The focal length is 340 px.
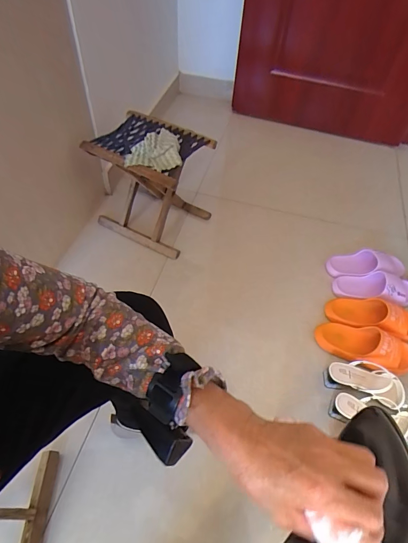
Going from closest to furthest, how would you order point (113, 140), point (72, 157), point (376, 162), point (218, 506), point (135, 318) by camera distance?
point (135, 318), point (218, 506), point (113, 140), point (72, 157), point (376, 162)

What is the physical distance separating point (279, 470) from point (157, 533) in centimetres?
60.8

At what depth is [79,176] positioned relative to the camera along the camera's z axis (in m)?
1.194

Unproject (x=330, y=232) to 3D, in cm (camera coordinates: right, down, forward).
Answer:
(47.6, -14.8, 129.8)

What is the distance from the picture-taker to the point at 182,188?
129.8 cm

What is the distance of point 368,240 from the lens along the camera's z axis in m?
1.253

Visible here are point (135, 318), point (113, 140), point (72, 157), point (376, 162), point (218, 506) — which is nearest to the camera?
point (135, 318)

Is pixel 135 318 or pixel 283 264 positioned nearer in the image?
pixel 135 318

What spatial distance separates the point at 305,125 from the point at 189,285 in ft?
3.664

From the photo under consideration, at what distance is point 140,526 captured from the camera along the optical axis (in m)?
0.716

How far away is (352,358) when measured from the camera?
2.989 feet

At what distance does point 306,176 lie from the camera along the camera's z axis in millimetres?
1626

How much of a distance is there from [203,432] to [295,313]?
0.776 m

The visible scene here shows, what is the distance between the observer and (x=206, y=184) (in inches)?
52.53

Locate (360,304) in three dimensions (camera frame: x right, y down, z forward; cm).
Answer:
(46.4, 9.9, 102.2)

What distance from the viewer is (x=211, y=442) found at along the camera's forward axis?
294 millimetres

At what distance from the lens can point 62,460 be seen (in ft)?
2.468

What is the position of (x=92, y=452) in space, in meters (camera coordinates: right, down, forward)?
(-0.250, 0.406, 0.774)

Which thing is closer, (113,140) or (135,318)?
(135,318)

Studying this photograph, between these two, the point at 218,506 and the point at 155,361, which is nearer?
the point at 155,361

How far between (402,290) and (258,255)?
1.458 ft

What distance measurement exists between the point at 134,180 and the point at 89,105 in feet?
0.797

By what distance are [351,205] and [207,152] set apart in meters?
0.601
